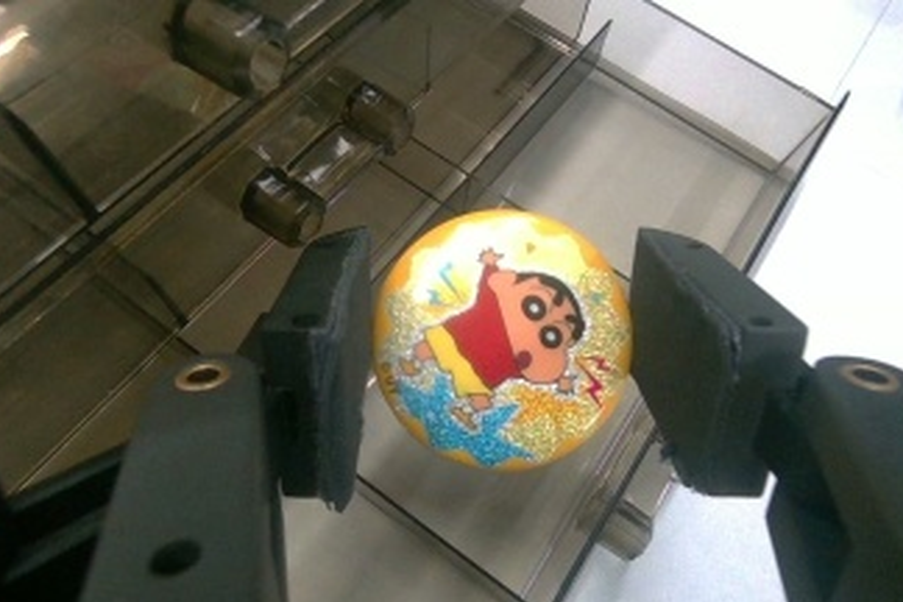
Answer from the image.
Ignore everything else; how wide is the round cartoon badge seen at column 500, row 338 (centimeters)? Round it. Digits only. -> 4
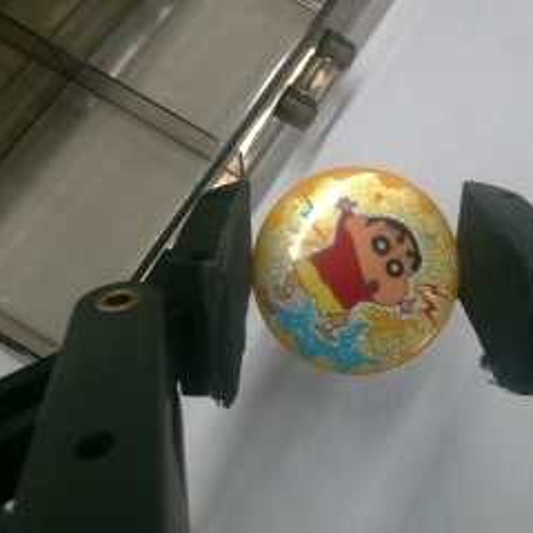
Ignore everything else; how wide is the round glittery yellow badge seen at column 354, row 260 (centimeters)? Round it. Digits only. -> 4
